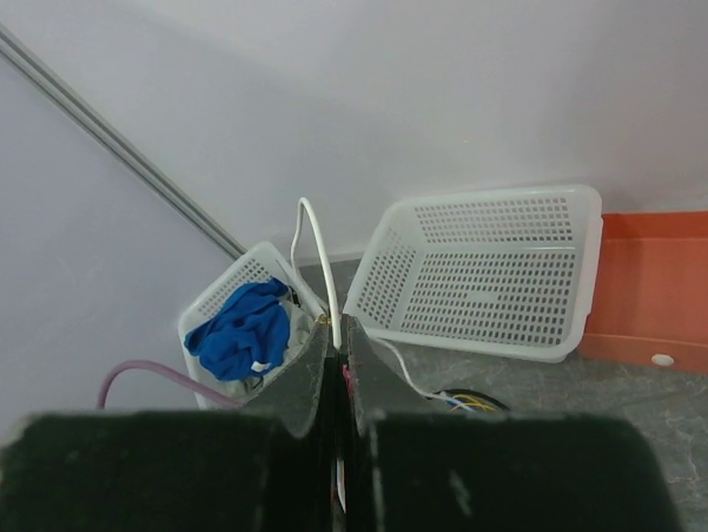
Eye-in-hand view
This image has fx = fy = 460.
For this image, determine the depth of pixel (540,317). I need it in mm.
663 millimetres

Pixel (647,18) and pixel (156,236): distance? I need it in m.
0.869 metres

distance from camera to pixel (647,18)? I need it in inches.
19.1 inches

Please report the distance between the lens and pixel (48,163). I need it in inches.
30.4 inches

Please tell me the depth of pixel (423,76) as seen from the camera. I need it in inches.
23.9 inches

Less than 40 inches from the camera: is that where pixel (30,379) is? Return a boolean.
True

